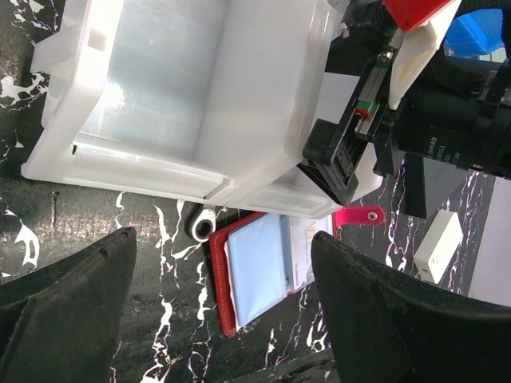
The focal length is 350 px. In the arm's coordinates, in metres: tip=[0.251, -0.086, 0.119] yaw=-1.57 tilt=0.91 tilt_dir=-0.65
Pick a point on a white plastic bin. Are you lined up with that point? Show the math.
White plastic bin: pixel (185, 85)
Spot straight below the gripper: (125, 195)
Gap right in the picture ≈ 0.047 m
Gap up in the picture ≈ 0.074 m
Picture right, in the arm's axes = (cos(yaw), sin(yaw)) = (cos(-1.57), sin(-1.57)) = (0.001, -1.000)
Picture up, in the arm's axes = (-sin(yaw), cos(yaw)) = (1.000, 0.001)
Move = gap right × picture right + gap up × picture up = 0.047 × (0.001, -1.000) + 0.074 × (1.000, 0.001) = (0.074, -0.047) m
Goal = tip + move = (0.251, -0.086) + (0.074, -0.047) = (0.325, -0.133) m
Distance to move = √(0.074² + (-0.047)²) = 0.088 m
Lined up (within 0.02 m)? 0.088 ≥ 0.02, so no
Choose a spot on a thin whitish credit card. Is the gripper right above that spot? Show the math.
Thin whitish credit card: pixel (303, 229)
Spot straight below the gripper: (125, 195)
Gap right in the picture ≈ 0.169 m
Gap up in the picture ≈ -0.052 m
Picture right, in the arm's axes = (cos(yaw), sin(yaw)) = (cos(-1.57), sin(-1.57)) = (0.001, -1.000)
Picture up, in the arm's axes = (-sin(yaw), cos(yaw)) = (1.000, 0.001)
Move = gap right × picture right + gap up × picture up = 0.169 × (0.001, -1.000) + (-0.052) × (1.000, 0.001) = (-0.052, -0.169) m
Goal = tip + move = (0.251, -0.086) + (-0.052, -0.169) = (0.199, -0.255) m
Distance to move = √((-0.052)² + (-0.169)²) = 0.177 m
Lined up (within 0.02 m)? 0.177 ≥ 0.02, so no
